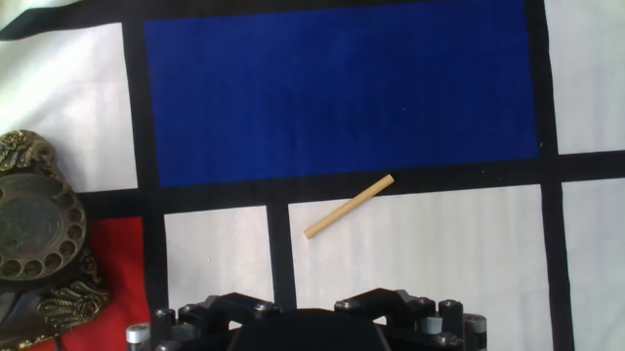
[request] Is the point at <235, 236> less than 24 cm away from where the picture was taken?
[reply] no
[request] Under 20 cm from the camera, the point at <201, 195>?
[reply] no
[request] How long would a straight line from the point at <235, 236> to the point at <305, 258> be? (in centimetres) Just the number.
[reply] 7.0
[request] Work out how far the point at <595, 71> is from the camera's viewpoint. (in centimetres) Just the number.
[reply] 43.3
